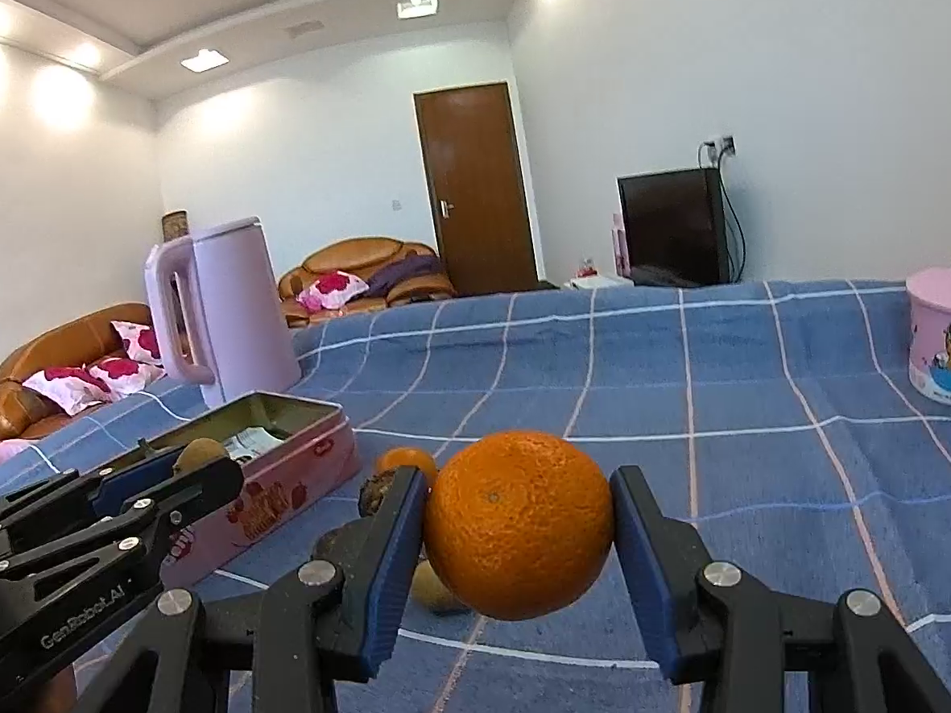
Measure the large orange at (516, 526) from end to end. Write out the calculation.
Actual size ≈ 4.2 cm
Opposite edges: (424, 526), (613, 526)
Size in pixels = 613 - 424 = 189 px
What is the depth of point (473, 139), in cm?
428.7
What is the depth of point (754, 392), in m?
0.361
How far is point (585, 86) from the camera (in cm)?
265.9
